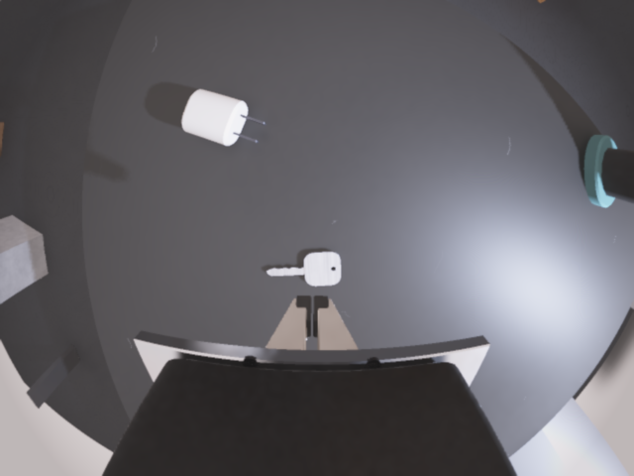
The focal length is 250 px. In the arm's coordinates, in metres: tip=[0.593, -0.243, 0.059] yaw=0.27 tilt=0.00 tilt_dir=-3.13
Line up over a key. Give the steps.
Key: pixel (315, 269)
Spot straight below the gripper: (313, 246)
Error right in the image: about 0.002 m
Error up in the image: about -0.017 m
Image right, in the arm's axes = (cos(yaw), sin(yaw)) = (cos(0.27), sin(0.27)) = (0.964, 0.267)
Image up, in the arm's axes = (-sin(yaw), cos(yaw)) = (-0.267, 0.964)
Move = error right * image right + error up * image up = 0.002 * (0.964, 0.267) + (-0.017) * (-0.267, 0.964) = (0.006, -0.016) m
Goal = tip + move = (0.593, -0.243) + (0.006, -0.016) = (0.599, -0.259) m
Length of the move = sqrt(0.006^2 + (-0.016)^2) = 0.017 m
Already lined up (within 0.02 m)? 0.017 < 0.02, so yes
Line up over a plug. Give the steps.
Plug: pixel (216, 117)
Spot straight below the gripper: (313, 246)
Error right in the image: about -0.062 m
Error up in the image: about 0.092 m
Image right, in the arm's axes = (cos(yaw), sin(yaw)) = (cos(0.27), sin(0.27)) = (0.964, 0.267)
Image up, in the arm's axes = (-sin(yaw), cos(yaw)) = (-0.267, 0.964)
Move = error right * image right + error up * image up = -0.062 * (0.964, 0.267) + 0.092 * (-0.267, 0.964) = (-0.084, 0.072) m
Goal = tip + move = (0.593, -0.243) + (-0.084, 0.072) = (0.509, -0.171) m
Length of the move = sqrt((-0.084)^2 + 0.072^2) = 0.111 m
Already lined up (within 0.02 m)? 0.111 >= 0.02, so no
